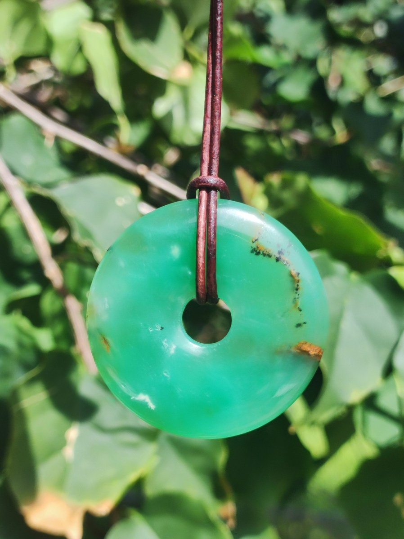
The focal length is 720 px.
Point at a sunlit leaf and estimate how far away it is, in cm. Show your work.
Location: (105, 69)
Edges: (89, 22), (126, 140)
Span in the image = √((126 − 89)² + (140 − 22)²) = 124 px
Actual span ≈ 3.7 cm
Distance = focal length × actual span / span in the image = 720 × 3.7 / 124 = 21.5 cm
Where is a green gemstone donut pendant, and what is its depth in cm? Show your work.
Location: (186, 363)
Edges: (87, 319), (327, 324)
Span in the image = √((327 − 87)² + (324 − 319)²) = 240 px
Actual span ≈ 4.4 cm
Distance = focal length × actual span / span in the image = 720 × 4.4 / 240 = 13.2 cm
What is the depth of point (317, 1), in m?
0.264
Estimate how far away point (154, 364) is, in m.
0.130
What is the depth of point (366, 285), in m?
0.184
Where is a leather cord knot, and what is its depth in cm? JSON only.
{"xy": [208, 186], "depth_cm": 13.0}
